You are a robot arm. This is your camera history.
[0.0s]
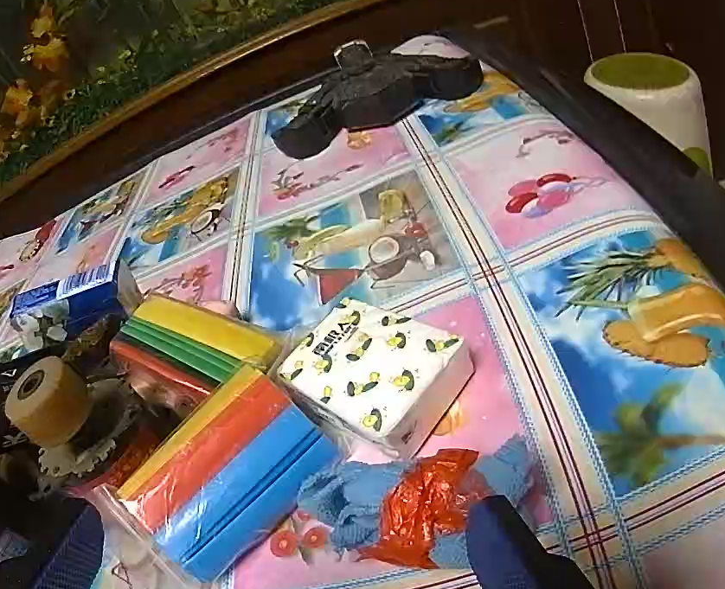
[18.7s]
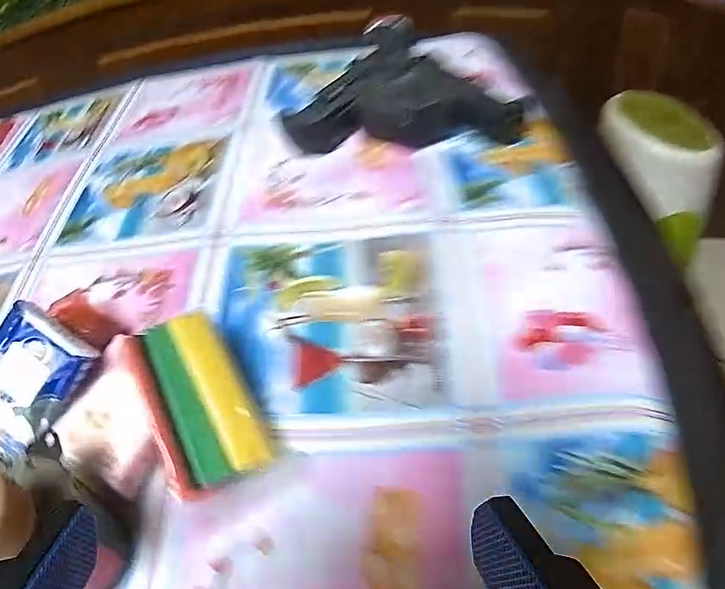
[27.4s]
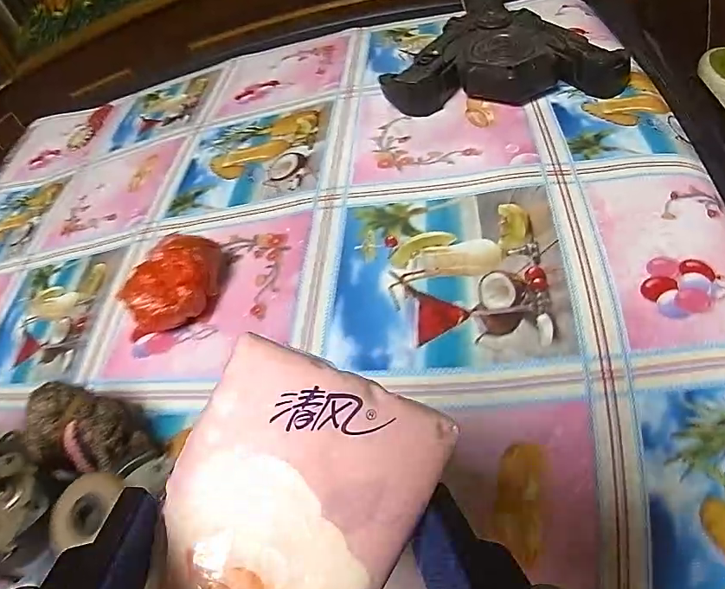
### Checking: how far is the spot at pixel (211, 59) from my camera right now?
Approx. 60.3 cm

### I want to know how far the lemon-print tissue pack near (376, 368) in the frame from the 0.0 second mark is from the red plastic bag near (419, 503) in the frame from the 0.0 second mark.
Approx. 6.7 cm

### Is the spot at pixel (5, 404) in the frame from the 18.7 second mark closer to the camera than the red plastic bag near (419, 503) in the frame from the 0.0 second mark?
No

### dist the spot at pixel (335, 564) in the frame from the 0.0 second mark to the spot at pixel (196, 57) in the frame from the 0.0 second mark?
Approx. 131.2 cm

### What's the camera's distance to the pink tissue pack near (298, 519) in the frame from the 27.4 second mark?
Approx. 9.9 cm

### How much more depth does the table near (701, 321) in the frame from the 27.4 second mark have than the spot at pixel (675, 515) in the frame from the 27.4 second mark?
Approx. 5.1 cm

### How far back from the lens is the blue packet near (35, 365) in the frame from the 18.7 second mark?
Approx. 24.5 cm

